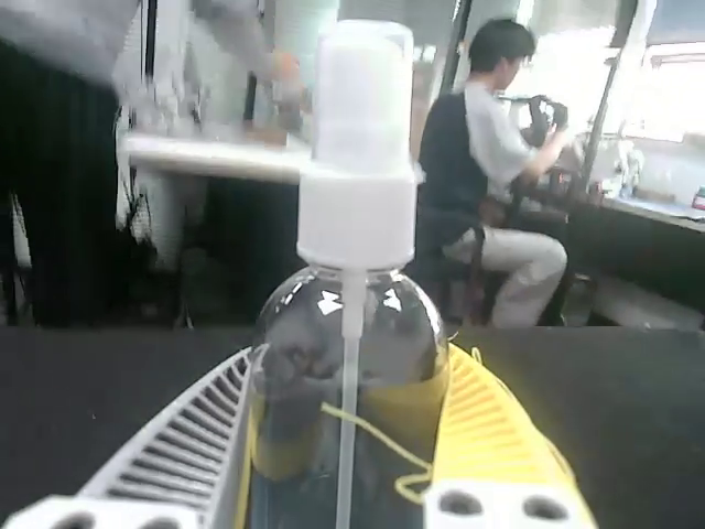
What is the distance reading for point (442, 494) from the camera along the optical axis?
0.075m

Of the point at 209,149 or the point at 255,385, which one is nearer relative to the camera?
the point at 255,385

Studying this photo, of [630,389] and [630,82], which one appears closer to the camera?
[630,389]

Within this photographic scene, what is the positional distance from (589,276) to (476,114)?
0.845m

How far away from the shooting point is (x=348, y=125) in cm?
9.1

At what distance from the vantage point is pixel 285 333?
0.104m

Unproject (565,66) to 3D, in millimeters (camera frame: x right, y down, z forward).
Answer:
(1041, -881, 2318)

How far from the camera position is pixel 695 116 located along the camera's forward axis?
2064 mm

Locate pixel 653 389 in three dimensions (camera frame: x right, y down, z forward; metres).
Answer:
(0.222, 0.093, 0.355)

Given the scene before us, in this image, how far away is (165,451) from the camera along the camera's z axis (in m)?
0.086

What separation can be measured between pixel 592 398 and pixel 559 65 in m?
2.394

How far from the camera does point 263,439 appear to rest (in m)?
0.106

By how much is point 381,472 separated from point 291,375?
0.027 metres

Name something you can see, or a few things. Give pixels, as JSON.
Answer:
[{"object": "clear round plastic bottle", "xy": [351, 314]}]

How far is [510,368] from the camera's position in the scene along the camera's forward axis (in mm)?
352

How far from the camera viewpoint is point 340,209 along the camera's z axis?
93 mm

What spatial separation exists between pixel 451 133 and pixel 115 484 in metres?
1.763
